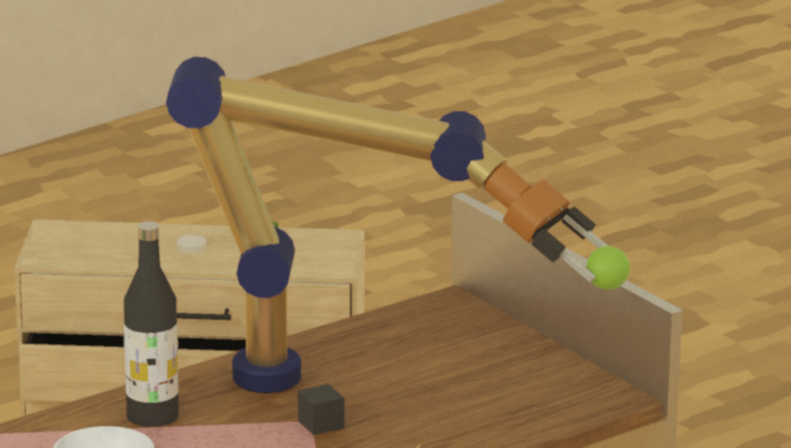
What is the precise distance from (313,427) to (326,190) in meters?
2.868

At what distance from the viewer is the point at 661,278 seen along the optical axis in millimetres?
7214

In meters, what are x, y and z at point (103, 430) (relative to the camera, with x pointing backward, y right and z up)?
(-4.727, -0.414, -0.293)

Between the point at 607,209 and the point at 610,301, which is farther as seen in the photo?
the point at 607,209

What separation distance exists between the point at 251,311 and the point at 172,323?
165 millimetres

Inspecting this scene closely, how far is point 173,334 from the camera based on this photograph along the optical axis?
478.0cm

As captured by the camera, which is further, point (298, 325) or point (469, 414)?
point (298, 325)

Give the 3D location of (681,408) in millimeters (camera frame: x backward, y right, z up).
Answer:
(-6650, 570, -367)

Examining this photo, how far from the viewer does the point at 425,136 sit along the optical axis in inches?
191.93

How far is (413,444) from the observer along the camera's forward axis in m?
4.776

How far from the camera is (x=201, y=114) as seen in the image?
4.754 m

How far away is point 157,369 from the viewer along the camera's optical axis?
478.3cm

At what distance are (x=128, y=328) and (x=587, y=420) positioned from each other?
679mm

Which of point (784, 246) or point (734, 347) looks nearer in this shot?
point (734, 347)

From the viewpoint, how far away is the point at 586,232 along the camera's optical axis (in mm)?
4894

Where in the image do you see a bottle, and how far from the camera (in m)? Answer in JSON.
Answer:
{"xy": [150, 338], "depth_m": 4.761}

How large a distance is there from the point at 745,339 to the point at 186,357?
1.569 meters

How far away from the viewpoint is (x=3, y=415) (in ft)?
21.633
